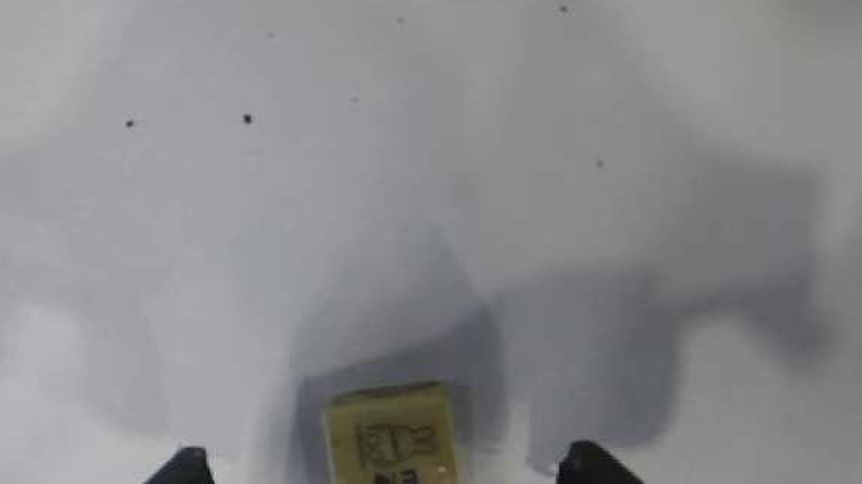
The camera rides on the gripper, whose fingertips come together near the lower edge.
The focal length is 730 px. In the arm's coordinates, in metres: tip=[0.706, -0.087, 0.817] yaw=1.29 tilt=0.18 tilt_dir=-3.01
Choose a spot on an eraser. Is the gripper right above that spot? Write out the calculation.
Eraser: pixel (399, 480)
Spot straight below the gripper: (382, 462)
Error right in the picture ≈ 0.003 m
Error up in the picture ≈ -0.002 m
Picture right, in the arm's axes = (cos(yaw), sin(yaw)) = (cos(1.29), sin(1.29)) = (0.277, 0.961)
Picture up, in the arm's axes = (-sin(yaw), cos(yaw)) = (-0.961, 0.277)
Move = error right × picture right + error up × picture up = 0.003 × (0.277, 0.961) + (-0.002) × (-0.961, 0.277) = (0.003, 0.002) m
New position = tip + move = (0.706, -0.087) + (0.003, 0.002) = (0.709, -0.085) m
Distance to move = √(0.003² + 0.002²) = 0.004 m
Lined up (within 0.02 m)? 0.004 < 0.02, so yes
